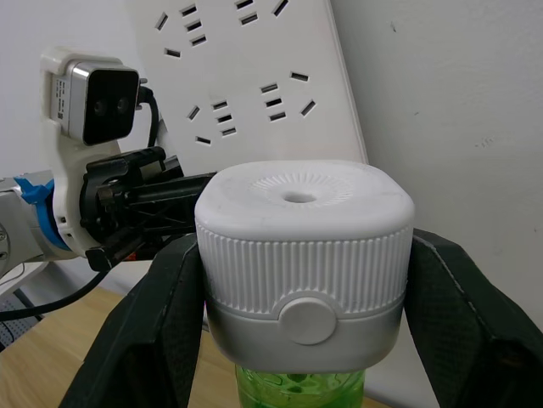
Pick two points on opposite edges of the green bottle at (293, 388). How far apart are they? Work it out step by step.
Actual span ≈ 3.7 cm
Opposite edges: (237, 386), (362, 392)
Span in pixels = √((362 - 237)² + (392 - 386)²) = 125 px
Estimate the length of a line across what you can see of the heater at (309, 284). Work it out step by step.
Actual span ≈ 5.0 cm
Opposite edges: (204, 284), (406, 284)
Span in pixels = 406 - 204 = 202 px
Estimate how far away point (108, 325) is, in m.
0.062
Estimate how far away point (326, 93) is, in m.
0.155
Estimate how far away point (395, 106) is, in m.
0.170
